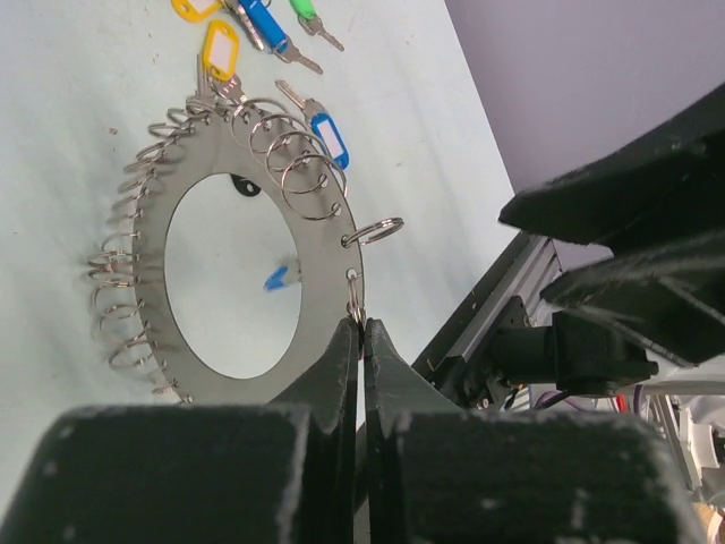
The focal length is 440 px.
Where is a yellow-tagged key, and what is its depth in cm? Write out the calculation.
Location: (220, 51)
Opposite edges: (204, 48), (236, 53)
Apparent size = √((236 − 204)² + (53 − 48)²) = 32 px
Real size ≈ 2.3 cm
Distance = focal length × real size / apparent size = 440 × 2.3 / 32 = 31.6 cm
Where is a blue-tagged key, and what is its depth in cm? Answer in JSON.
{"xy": [315, 113], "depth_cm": 35.9}
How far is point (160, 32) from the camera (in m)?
0.269
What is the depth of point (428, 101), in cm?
51.4
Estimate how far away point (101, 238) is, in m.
0.223
